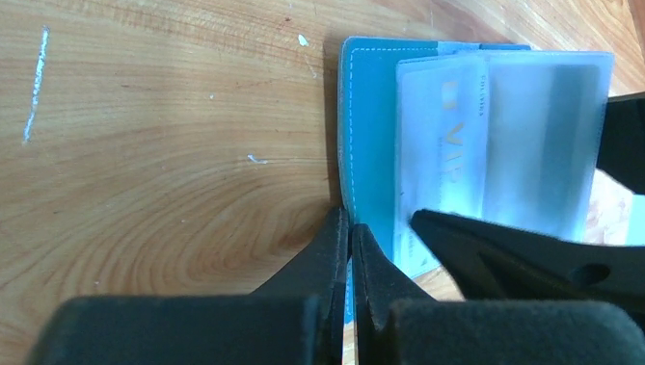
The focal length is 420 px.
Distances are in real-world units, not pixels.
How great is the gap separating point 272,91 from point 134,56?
0.039 metres

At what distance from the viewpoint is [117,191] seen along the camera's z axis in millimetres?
101

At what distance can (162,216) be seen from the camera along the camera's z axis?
109mm

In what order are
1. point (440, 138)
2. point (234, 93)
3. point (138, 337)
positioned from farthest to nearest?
1. point (440, 138)
2. point (234, 93)
3. point (138, 337)

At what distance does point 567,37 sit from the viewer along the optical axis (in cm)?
28.9

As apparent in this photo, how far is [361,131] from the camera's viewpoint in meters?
0.146

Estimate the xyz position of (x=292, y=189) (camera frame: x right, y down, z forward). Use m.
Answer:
(-0.009, 0.002, 0.137)

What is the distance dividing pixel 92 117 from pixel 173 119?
0.018 metres

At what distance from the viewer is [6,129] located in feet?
0.281

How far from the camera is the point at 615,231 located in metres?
0.519

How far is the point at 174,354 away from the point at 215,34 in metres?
0.095

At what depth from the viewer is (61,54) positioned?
0.293ft

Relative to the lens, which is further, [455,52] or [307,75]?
[455,52]

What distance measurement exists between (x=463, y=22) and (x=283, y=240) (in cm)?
13.3

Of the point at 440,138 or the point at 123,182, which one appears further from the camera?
the point at 440,138

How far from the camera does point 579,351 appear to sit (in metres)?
0.032

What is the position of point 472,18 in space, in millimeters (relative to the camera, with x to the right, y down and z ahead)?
(73, -80, 196)

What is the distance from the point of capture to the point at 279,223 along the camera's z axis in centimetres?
13.6

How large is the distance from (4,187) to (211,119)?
0.153ft

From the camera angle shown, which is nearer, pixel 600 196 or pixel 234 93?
pixel 234 93

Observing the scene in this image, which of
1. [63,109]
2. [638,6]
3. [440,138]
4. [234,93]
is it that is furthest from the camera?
[638,6]

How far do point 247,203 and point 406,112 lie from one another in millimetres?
70

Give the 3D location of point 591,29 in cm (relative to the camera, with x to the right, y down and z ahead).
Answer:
(22.3, -12.7, 32.4)
